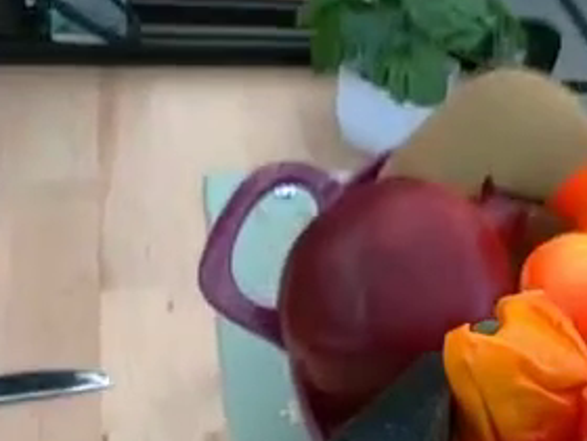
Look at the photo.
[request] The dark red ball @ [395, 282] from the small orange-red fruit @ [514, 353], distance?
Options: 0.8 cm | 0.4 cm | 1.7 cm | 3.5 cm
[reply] 3.5 cm
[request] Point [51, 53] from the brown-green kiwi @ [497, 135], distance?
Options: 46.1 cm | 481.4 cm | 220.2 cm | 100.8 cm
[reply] 46.1 cm
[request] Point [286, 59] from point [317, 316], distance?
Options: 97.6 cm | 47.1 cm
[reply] 47.1 cm
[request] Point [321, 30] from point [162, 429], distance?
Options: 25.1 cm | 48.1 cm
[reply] 25.1 cm
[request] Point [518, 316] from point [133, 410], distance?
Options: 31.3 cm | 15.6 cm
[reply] 31.3 cm
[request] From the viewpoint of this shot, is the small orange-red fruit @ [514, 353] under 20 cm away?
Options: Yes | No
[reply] Yes
